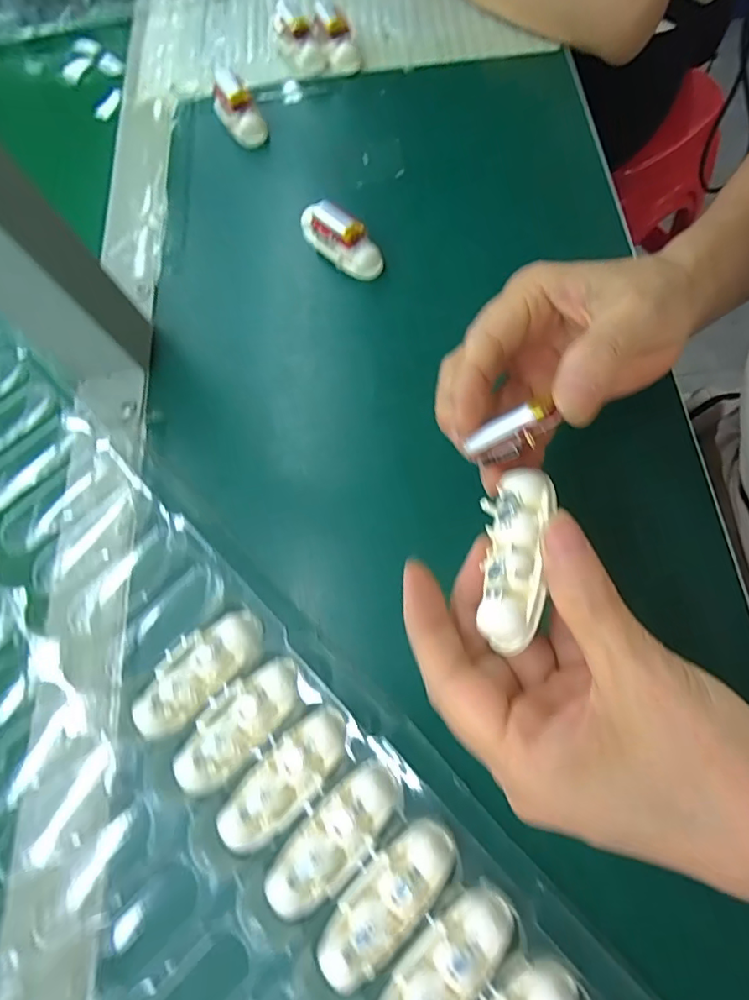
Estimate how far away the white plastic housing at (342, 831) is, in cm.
21.9
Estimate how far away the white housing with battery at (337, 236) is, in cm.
33.2
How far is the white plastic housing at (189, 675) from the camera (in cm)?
24.4
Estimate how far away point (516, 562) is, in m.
0.181
